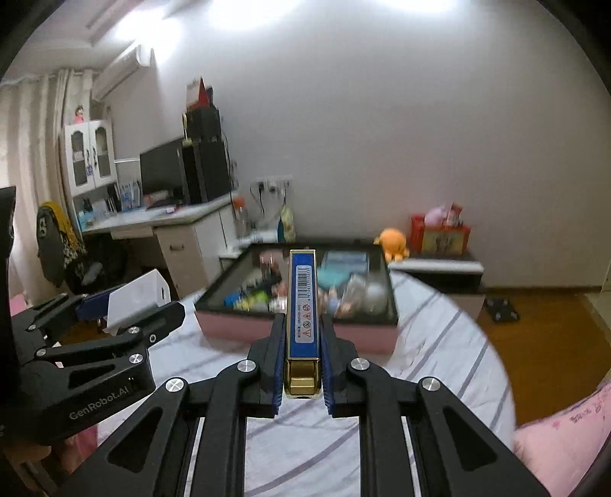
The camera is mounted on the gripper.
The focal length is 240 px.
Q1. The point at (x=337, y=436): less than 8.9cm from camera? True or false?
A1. False

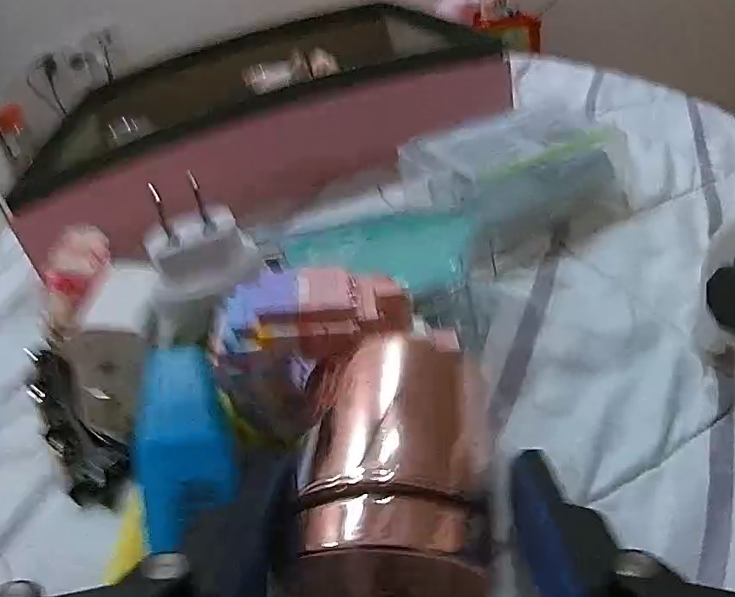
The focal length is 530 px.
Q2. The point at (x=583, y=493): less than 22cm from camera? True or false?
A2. True

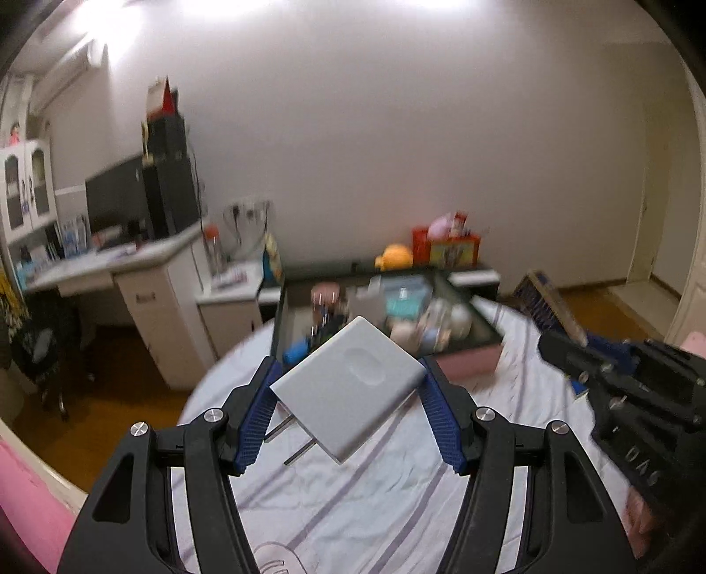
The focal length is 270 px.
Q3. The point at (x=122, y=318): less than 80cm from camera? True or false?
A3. False

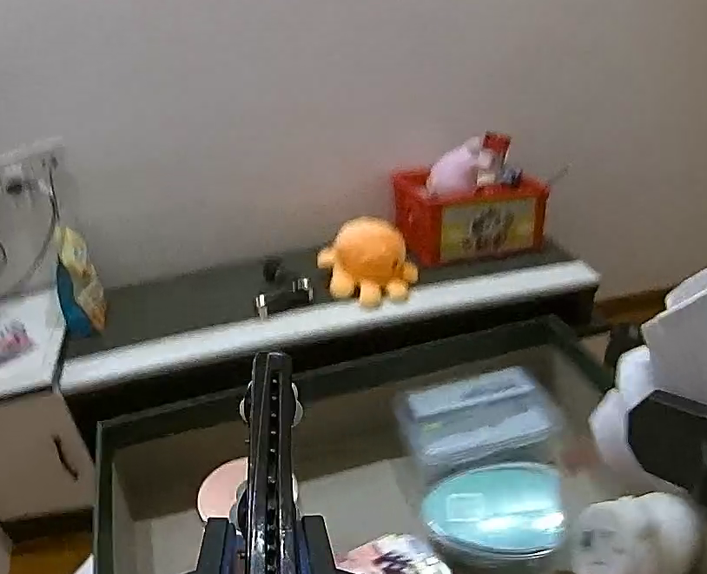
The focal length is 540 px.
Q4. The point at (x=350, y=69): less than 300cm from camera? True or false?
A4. True

